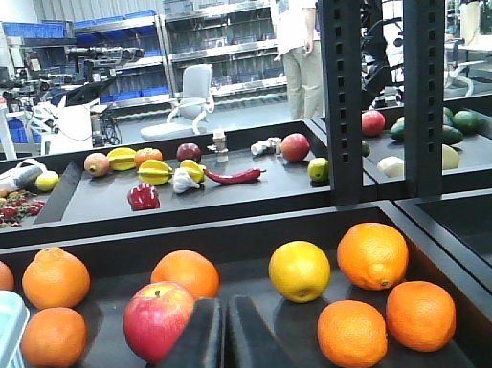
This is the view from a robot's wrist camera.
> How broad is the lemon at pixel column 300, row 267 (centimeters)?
About 8.3 centimeters.
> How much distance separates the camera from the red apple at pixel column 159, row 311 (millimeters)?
I'd estimate 546 millimeters.
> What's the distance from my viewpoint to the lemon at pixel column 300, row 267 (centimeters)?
63.6 centimeters or so.
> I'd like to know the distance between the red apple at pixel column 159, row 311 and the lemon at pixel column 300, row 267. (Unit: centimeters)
Roughly 20.4 centimeters in a straight line.
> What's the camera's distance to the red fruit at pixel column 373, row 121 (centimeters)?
Looks like 146.9 centimeters.
